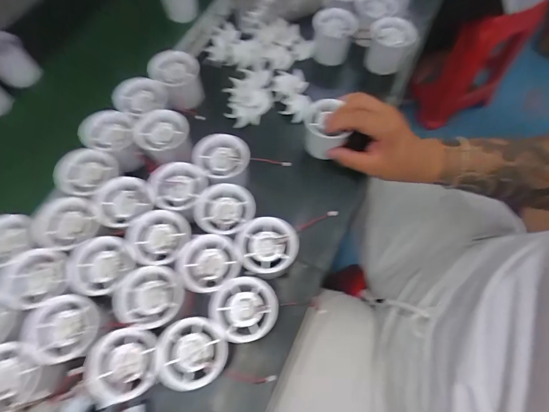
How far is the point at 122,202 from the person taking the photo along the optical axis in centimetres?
34.4

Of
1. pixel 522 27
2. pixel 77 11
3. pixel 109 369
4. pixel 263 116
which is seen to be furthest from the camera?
pixel 522 27

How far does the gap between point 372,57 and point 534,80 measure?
46.45 inches

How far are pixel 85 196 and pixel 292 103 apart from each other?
277mm

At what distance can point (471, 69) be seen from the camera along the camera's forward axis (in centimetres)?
111.1

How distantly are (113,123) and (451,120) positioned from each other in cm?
134.7

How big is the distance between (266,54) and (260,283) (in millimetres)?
336

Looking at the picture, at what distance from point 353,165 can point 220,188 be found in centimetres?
16.2

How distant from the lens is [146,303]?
1.001 ft

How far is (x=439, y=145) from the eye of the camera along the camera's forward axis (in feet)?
1.258

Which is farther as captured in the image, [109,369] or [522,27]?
[522,27]

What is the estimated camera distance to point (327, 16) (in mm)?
447

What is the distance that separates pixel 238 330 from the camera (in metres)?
0.293

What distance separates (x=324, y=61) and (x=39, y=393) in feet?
1.715

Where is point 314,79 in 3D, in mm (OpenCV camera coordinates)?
(59, -188, 476)

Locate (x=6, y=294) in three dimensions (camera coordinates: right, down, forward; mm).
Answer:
(-251, 83, 300)

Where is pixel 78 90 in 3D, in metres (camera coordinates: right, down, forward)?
(-0.494, -0.291, 0.809)

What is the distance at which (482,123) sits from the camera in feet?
4.436

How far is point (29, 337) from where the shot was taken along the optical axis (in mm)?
286

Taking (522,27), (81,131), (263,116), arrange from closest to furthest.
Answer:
(81,131)
(263,116)
(522,27)

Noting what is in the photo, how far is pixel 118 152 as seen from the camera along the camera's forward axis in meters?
0.367

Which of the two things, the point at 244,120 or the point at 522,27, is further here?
the point at 522,27
